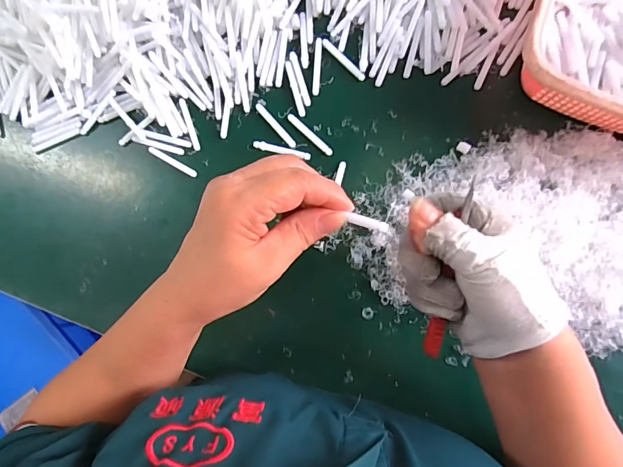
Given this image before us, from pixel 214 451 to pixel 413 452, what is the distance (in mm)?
119

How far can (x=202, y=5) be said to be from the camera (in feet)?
1.37

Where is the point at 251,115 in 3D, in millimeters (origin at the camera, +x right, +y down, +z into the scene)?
(-63, -121, 420)

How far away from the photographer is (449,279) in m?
0.27

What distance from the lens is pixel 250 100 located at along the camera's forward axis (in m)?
0.42

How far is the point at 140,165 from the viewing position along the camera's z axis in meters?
0.42

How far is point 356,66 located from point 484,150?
150 mm

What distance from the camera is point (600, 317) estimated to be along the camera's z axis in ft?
1.18

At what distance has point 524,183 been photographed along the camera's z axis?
36.9 centimetres

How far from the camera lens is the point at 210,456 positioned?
0.685 feet

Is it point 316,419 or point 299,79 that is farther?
point 299,79

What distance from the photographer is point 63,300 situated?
1.335 feet

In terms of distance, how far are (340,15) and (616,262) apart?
344 mm

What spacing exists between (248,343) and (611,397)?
328 millimetres

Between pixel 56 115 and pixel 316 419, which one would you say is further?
pixel 56 115

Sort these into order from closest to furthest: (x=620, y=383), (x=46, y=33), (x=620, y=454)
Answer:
(x=620, y=454), (x=620, y=383), (x=46, y=33)

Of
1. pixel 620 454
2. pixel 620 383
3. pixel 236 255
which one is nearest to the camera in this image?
pixel 236 255

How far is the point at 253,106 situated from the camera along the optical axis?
0.42 metres

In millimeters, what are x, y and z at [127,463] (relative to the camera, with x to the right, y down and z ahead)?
(-99, 124, 206)

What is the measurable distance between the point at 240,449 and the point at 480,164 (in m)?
0.32

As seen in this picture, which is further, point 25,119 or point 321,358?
point 25,119

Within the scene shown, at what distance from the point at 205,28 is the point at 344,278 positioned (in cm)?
29.3

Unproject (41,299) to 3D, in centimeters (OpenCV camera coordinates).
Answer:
(-28.8, 7.0, 41.0)
